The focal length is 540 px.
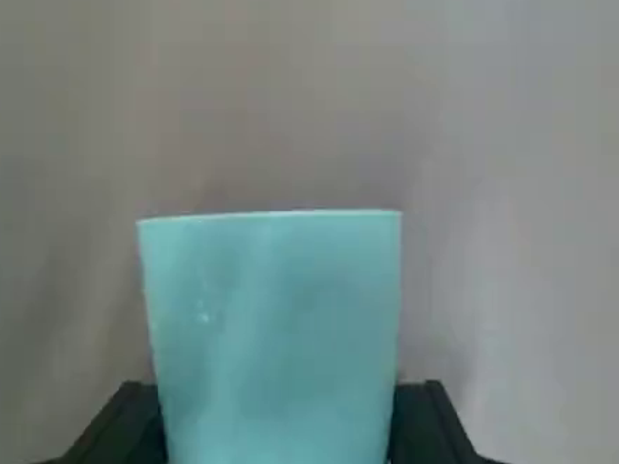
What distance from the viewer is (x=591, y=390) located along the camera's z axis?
0.524 ft

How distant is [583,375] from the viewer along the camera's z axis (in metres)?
0.160

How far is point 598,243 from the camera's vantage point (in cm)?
16.2

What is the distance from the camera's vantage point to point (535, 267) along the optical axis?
0.533 feet

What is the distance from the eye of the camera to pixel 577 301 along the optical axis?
0.530 ft

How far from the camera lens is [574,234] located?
0.163 metres

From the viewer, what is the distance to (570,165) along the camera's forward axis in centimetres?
16.4

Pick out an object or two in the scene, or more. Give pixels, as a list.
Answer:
- pale mint-green plastic cup [271,371]

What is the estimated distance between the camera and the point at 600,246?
16.2 centimetres
